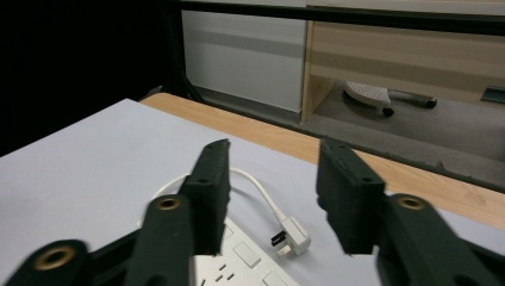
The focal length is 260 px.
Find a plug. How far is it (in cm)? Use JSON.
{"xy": [293, 234], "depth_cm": 27.1}
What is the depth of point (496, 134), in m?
1.499
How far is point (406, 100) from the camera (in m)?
1.863
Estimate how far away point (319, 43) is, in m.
1.375
